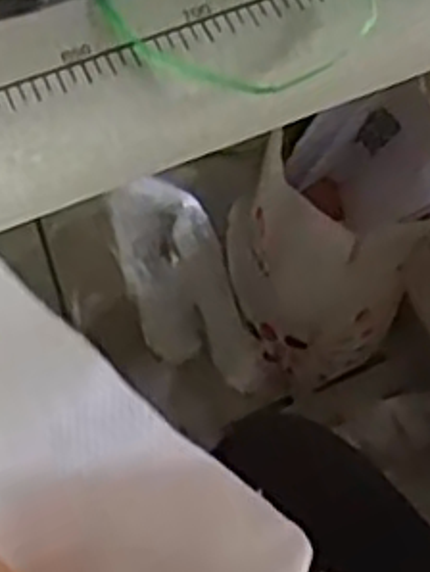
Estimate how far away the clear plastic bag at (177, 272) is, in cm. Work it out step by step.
Opposite edges: (154, 177), (234, 389)
True size ≈ 24.2 cm
Size in the image = √((234 - 154)² + (389 - 177)²) = 227 px
Focal length ≈ 1070 px
Distance = focal length · true size / size in the image = 1070 · 24.2 / 227 = 114.1 cm
